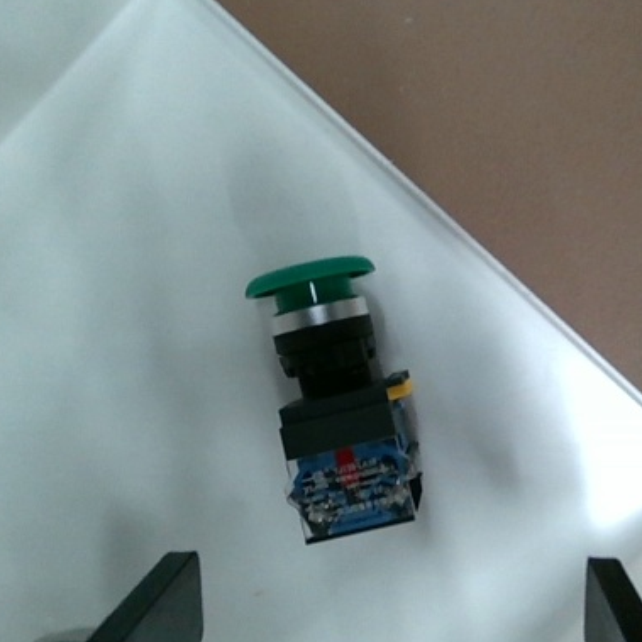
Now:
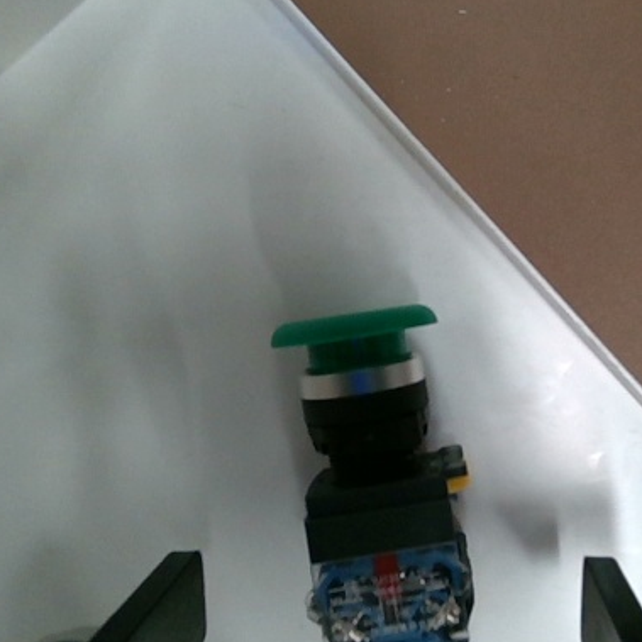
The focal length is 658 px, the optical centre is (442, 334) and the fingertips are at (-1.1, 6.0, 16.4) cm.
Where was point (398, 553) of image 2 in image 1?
[353, 448]
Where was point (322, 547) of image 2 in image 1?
[294, 447]
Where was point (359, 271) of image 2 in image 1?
[318, 238]
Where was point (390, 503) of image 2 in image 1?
[343, 409]
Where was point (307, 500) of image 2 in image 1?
[280, 412]
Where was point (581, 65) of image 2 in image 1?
[515, 56]
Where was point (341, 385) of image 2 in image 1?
[299, 319]
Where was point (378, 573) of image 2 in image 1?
[339, 464]
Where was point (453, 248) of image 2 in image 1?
[392, 214]
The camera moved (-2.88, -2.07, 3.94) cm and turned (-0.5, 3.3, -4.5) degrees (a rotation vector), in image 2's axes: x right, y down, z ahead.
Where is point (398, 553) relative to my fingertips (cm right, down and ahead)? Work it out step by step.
Match in image 1: (353, 448)
Lens distortion: small
With the camera's turn undone = (353, 448) rotated by (0.5, -3.3, 4.5) degrees = (306, 434)
Disparity in y = 434 - 553 = -119 px
Pixels from centre = 434 - 334 = 100 px
Depth = (focal length · move down - pixels from centre · move ahead) / disparity = (658 · (-2.07) - 100 · 3.94) / (-119) = (-1362.06 - 394) / (-119) = -1756.06 / (-119) = 14.8 cm
Right of the camera = (x - centre x) · depth / focal length = (398 - 442) · 14.8 / 658 = -1.0 cm
Down from the camera = (y - centre y) · depth / focal length = (553 - 334) · 14.8 / 658 = 4.9 cm
Offset = (right, down, depth) - fingertips = (-1.0, 4.9, 14.8) - (-1.1, 6.0, 16.4) = (0.1, -1.1, -1.6) cm
Is that point where the fingertips would close? maybe
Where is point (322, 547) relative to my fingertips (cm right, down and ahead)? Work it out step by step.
Match in image 1: (294, 447)
Lens distortion: small
With the camera's turn undone = (294, 447) rotated by (0.5, -3.3, 4.5) degrees = (246, 429)
Disparity in y = 429 - 547 = -118 px
Pixels from centre = 429 - 334 = 95 px
Depth = (focal length · move down - pixels from centre · move ahead) / disparity = (658 · (-2.07) - 95 · 3.94) / (-118) = (-1362.06 - 374.3) / (-118) = -1736.36 / (-118) = 14.7 cm
Right of the camera = (x - centre x) · depth / focal length = (322 - 442) · 14.7 / 658 = -2.7 cm
Down from the camera = (y - centre y) · depth / focal length = (547 - 334) · 14.7 / 658 = 4.8 cm
Offset = (right, down, depth) - fingertips = (-2.7, 4.8, 14.7) - (-1.1, 6.0, 16.4) = (-1.6, -1.2, -1.7) cm
Is that point where the fingertips would close? maybe
